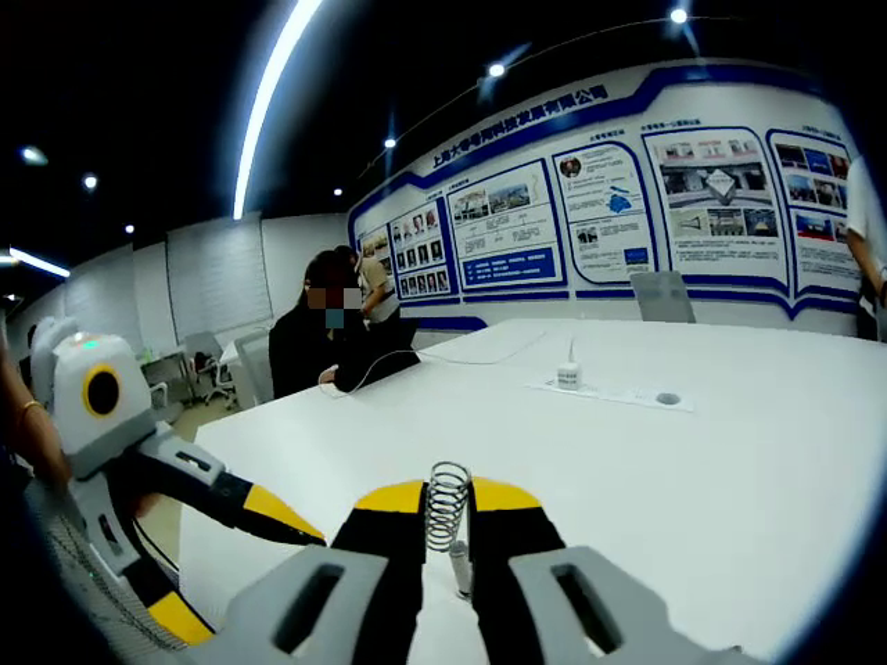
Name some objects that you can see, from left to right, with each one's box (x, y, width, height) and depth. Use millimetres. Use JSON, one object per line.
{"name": "white window blind", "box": [166, 215, 106, 127], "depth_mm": 3294}
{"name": "gray office chair", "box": [234, 330, 39, 79], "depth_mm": 1085}
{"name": "silver metal cylinder", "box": [449, 540, 24, 60], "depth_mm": 132}
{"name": "gray office chair", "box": [631, 272, 65, 51], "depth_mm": 1093}

